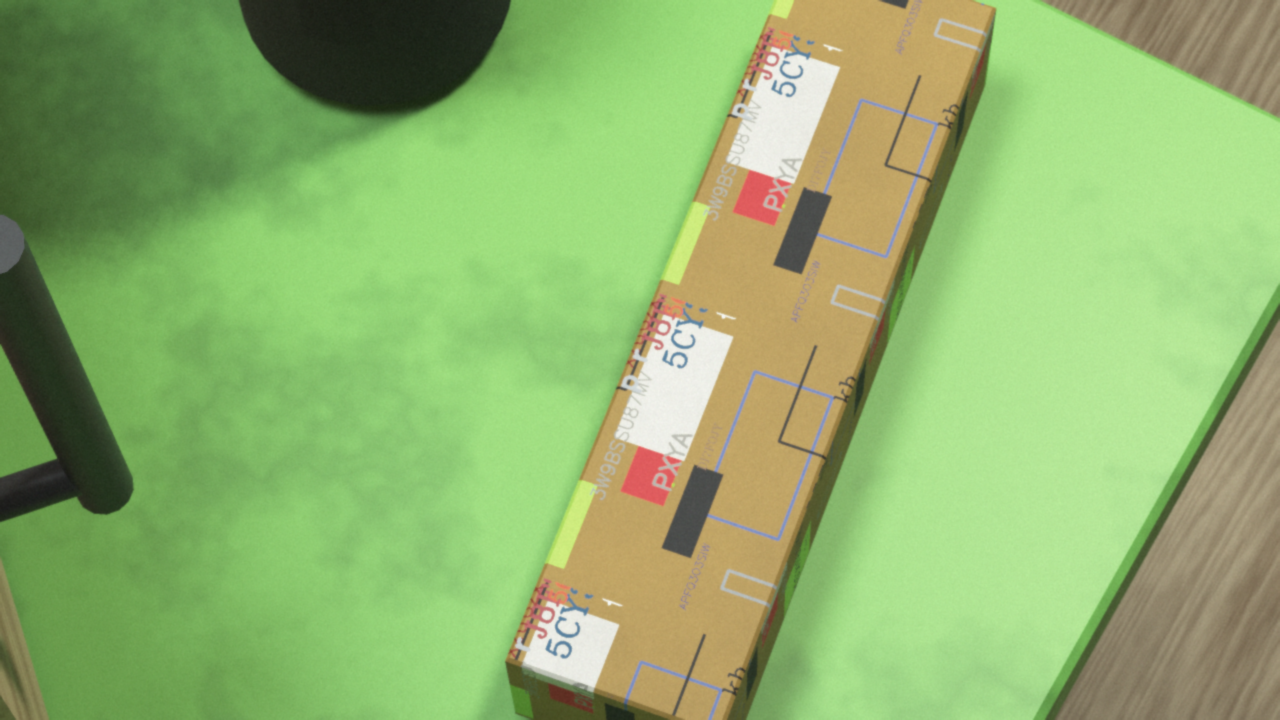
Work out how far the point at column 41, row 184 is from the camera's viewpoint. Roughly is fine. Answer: 77 cm.
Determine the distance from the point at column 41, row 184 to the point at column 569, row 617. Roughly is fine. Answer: roughly 17 cm
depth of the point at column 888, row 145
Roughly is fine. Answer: Maybe 73 cm.
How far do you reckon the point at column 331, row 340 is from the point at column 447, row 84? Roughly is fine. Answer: Around 6 cm, point to point.
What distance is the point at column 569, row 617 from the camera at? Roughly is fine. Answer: About 69 cm.
